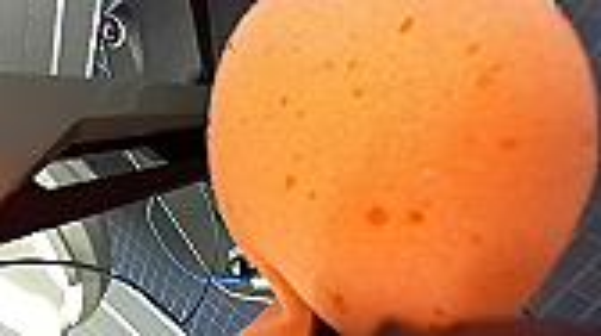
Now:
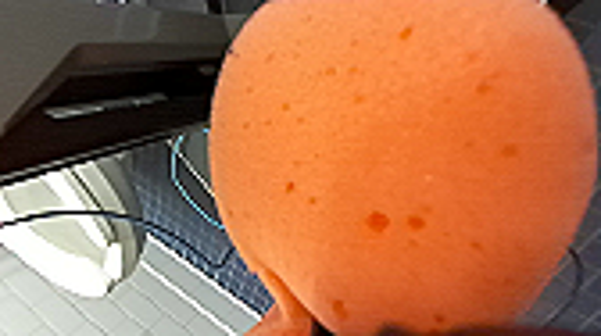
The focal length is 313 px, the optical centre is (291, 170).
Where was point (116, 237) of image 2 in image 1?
[78, 277]
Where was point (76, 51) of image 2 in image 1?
[76, 126]
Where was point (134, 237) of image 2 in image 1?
[99, 279]
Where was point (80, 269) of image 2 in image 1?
[34, 311]
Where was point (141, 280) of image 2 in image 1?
[99, 323]
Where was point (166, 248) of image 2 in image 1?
[131, 288]
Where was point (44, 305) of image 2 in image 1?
out of view
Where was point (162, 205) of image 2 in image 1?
[133, 242]
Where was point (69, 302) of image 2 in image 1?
out of view
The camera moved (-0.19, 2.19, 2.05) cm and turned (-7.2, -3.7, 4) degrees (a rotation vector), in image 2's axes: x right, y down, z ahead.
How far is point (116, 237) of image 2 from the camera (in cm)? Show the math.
Match in image 1: (78, 277)
Lens distortion: small
Corrected for the turn = (78, 277) rotated by (7.2, 3.7, -4) degrees = (119, 244)
Shift in y = 244 - 237 = 7 px, too small to triangulate
Depth ≈ 59.3 cm
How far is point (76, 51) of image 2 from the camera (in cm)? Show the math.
Match in image 1: (76, 126)
Lens distortion: small
Corrected for the turn = (76, 126) rotated by (7.2, 3.7, -4) degrees = (96, 102)
Shift in y = 102 - 51 = 51 px
Pixels from centre = 102 - 170 = -68 px
Depth = (focal length * move down - pixels from centre * move ahead) / shift = (313 * 2.19 - (-68) * 2.05) / 51 = (685.47 - (-139.4)) / 51 = 824.87 / 51 = 16.2 cm
